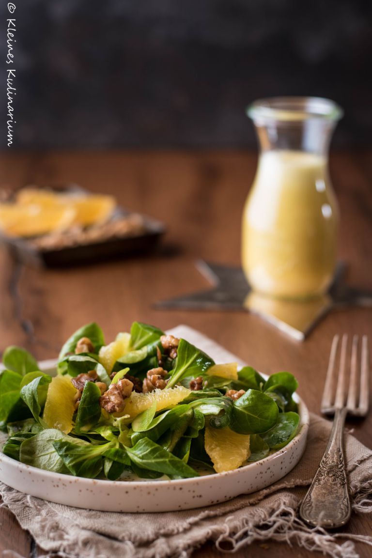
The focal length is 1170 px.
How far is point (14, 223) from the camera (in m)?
1.079
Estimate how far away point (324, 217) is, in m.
0.901
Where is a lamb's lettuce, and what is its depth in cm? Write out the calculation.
Pixel: (189, 363)
Endpoints: (166, 385), (201, 350)
Apparent size = sqrt((201 - 166)^2 + (385 - 350)^2) = 49 px
Real size ≈ 2.6 cm
Distance from the camera = focal length * real size / apparent size = 1170 * 2.6 / 49 = 62.1 cm
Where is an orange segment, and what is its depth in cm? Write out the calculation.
Pixel: (150, 398)
Endpoints: (114, 414), (190, 390)
Apparent size = sqrt((190 - 114)^2 + (414 - 390)^2) = 80 px
Real size ≈ 4.0 cm
Distance from the camera = focal length * real size / apparent size = 1170 * 4.0 / 80 = 58.5 cm
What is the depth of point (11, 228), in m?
1.073
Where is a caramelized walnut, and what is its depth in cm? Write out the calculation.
Pixel: (116, 396)
Endpoints: (105, 410), (129, 380)
Apparent size = sqrt((129 - 105)^2 + (410 - 380)^2) = 38 px
Real size ≈ 1.9 cm
Distance from the camera = focal length * real size / apparent size = 1170 * 1.9 / 38 = 58.5 cm
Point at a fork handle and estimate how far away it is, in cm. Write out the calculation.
Pixel: (330, 484)
Endpoints: (323, 527), (341, 410)
Apparent size = sqrt((341 - 323)^2 + (527 - 410)^2) = 118 px
Real size ≈ 5.8 cm
Distance from the camera = focal length * real size / apparent size = 1170 * 5.8 / 118 = 57.5 cm
